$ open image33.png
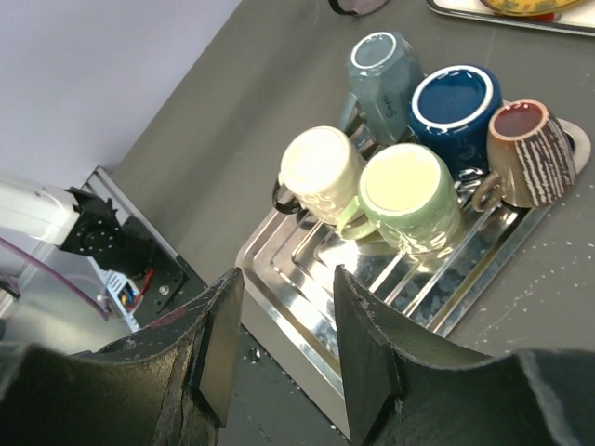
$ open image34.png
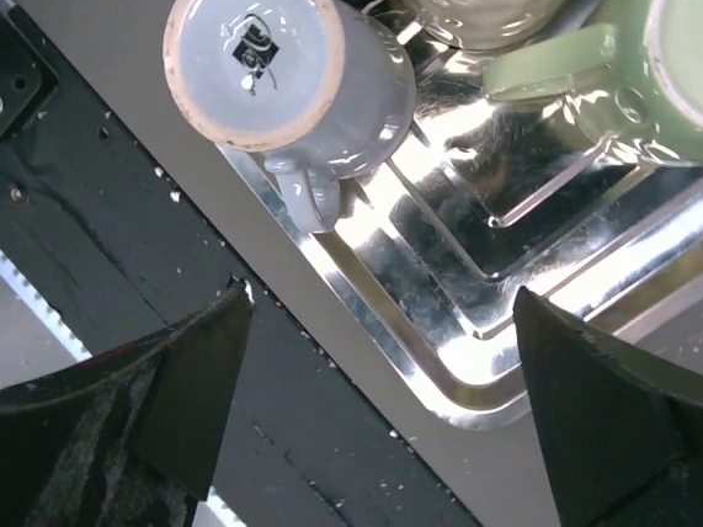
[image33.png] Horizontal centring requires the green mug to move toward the left.
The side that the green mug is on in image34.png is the right.
